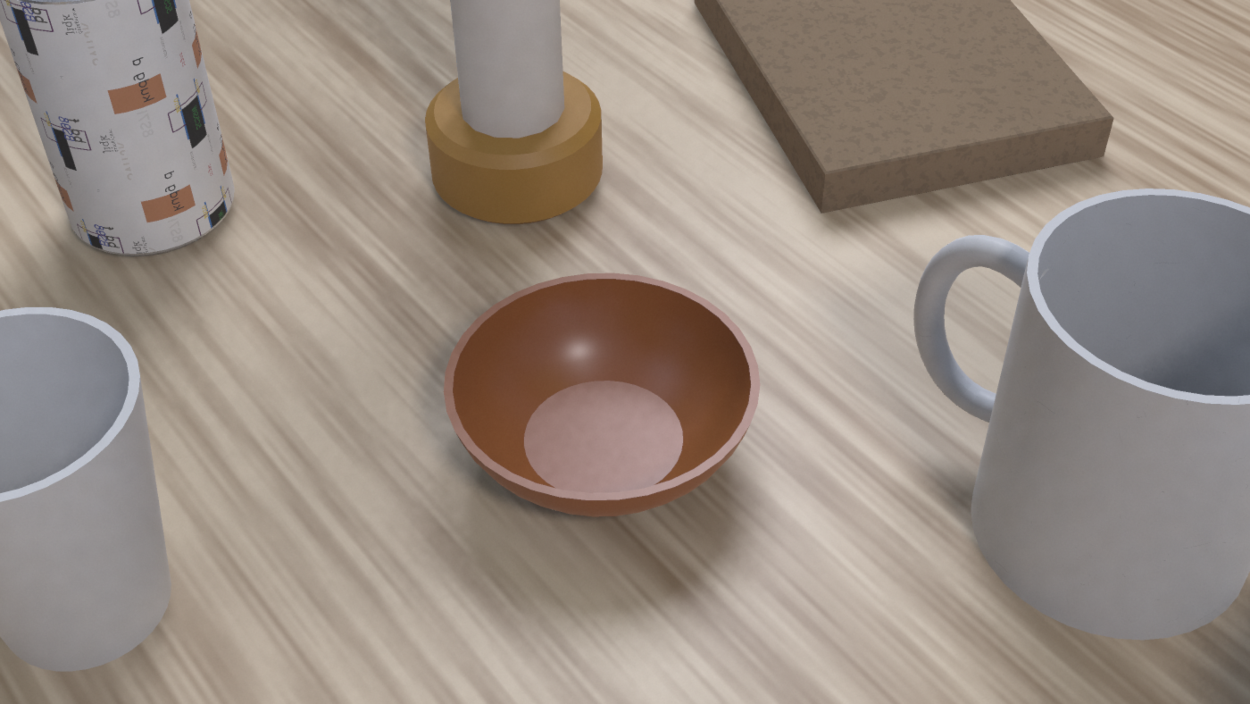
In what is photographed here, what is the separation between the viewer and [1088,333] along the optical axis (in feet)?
1.64

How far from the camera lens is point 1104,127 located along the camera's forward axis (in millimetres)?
631

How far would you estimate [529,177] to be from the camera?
0.60 m

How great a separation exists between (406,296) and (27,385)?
0.531ft

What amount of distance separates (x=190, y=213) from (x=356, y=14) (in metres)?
0.17

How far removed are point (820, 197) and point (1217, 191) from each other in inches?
6.49

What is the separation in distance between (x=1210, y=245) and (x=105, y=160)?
38.6 cm

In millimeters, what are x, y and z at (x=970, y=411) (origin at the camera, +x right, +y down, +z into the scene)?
(115, 20, 508)

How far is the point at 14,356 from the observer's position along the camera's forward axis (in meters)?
0.45

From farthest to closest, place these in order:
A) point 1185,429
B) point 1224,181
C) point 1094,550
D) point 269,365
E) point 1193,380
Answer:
point 1224,181 > point 269,365 > point 1193,380 > point 1094,550 > point 1185,429

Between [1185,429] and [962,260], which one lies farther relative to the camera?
[962,260]

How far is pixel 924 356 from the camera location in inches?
20.00

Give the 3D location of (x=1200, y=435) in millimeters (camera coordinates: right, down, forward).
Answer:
(153, 22, 406)

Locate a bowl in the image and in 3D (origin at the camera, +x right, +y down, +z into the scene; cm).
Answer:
(602, 392), at (-0.8, 1.4, 54.4)

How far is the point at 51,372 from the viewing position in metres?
0.46

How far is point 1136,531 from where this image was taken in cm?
43.7

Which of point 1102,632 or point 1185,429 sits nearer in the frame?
point 1185,429

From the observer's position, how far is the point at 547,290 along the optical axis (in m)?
0.54
